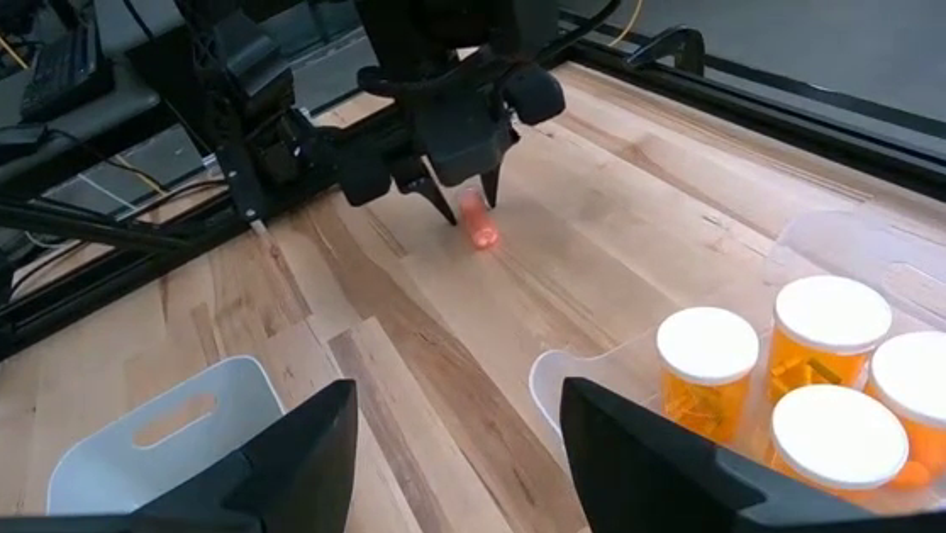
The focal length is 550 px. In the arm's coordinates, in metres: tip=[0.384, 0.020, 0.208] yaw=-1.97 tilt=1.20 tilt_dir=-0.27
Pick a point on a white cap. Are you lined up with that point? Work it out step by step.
White cap: pixel (838, 433)
Where the gripper would land, going straight down: below the image
Offset right in the image ≈ 0.102 m
Offset up in the image ≈ 0.036 m
Image right, in the arm's axes = (cos(yaw), sin(yaw)) = (cos(-1.97), sin(-1.97)) = (-0.389, -0.921)
Image up, in the arm's axes = (-sin(yaw), cos(yaw)) = (0.921, -0.389)
Move = offset right · image right + offset up · image up = 0.102 · (-0.389, -0.921) + 0.036 · (0.921, -0.389) = (-0.007, -0.108) m
Target = tip + move = (0.384, 0.020) + (-0.007, -0.108) = (0.377, -0.088) m
Distance to move = √((-0.007)² + (-0.108)²) = 0.108 m
Lined up (within 0.02 m)? 0.108 ≥ 0.02, so no
